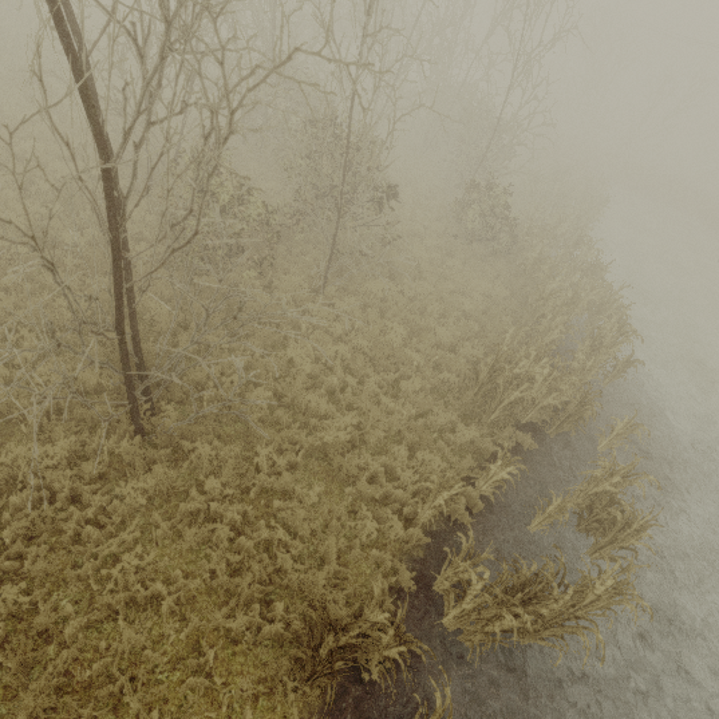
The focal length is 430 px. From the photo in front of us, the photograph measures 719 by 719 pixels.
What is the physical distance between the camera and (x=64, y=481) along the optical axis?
6.40 metres

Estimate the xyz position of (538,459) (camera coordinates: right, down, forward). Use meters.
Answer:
(4.08, 2.26, 9.57)

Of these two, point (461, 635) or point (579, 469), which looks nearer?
point (461, 635)

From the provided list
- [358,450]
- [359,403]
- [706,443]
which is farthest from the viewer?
[706,443]

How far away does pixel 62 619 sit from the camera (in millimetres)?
5471

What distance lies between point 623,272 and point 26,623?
23.7 m

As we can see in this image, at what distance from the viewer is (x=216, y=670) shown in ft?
18.1

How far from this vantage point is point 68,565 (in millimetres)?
5869

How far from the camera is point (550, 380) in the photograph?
933 cm

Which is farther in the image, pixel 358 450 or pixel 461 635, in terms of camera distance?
pixel 358 450

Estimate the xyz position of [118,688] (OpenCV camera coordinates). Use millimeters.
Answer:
(-2663, 3653, 5050)

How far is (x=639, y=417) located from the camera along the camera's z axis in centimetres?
1191

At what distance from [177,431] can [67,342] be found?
329 centimetres

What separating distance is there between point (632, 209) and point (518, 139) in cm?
2238

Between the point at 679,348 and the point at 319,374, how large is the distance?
49.1ft

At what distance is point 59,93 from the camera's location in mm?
15249

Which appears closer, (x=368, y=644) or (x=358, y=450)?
(x=368, y=644)

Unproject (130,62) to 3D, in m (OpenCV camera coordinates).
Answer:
(-9.94, -13.01, 18.83)

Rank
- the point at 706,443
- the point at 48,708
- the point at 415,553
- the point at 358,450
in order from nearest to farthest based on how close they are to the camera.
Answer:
1. the point at 48,708
2. the point at 415,553
3. the point at 358,450
4. the point at 706,443

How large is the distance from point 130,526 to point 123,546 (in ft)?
1.32

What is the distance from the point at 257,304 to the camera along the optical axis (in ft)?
33.2
